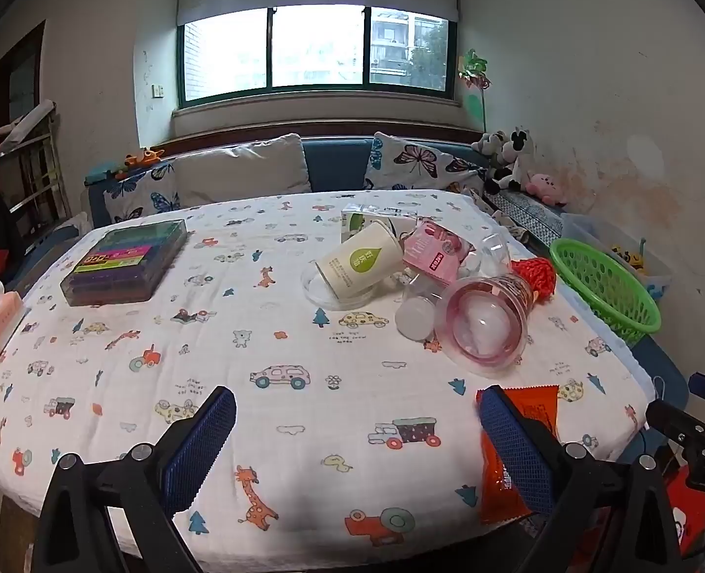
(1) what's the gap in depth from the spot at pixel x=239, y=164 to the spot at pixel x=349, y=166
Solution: 19.3 centimeters
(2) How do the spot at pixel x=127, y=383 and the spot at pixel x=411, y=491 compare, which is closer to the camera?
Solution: the spot at pixel x=411, y=491
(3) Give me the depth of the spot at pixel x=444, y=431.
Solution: 21.2 centimeters
